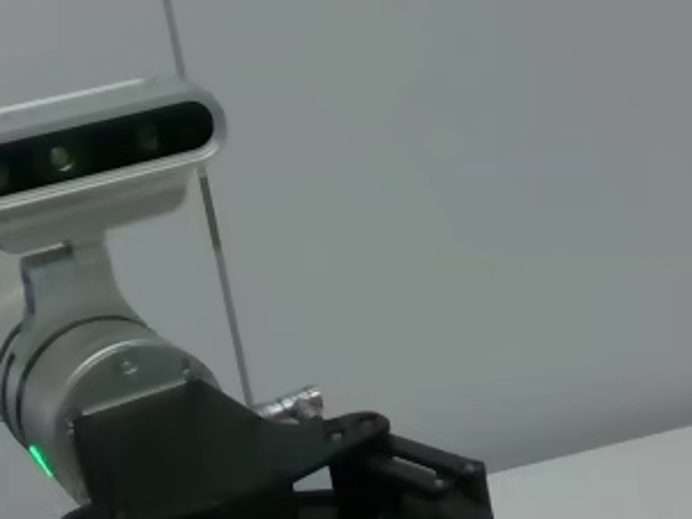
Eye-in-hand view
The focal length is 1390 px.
Input: Tell me the distance between the camera and the spot at pixel 363,104.
A. 0.216 m
B. 0.426 m
C. 0.842 m
Output: C.
Input: The spot at pixel 367,326 and the spot at pixel 395,485: distance?
A. 0.449 m
B. 0.822 m
Output: A.
Input: What's the distance to the spot at pixel 605,478 from the camera position?
A. 3.562 m
B. 0.397 m
C. 1.714 m
D. 0.825 m
Output: D.
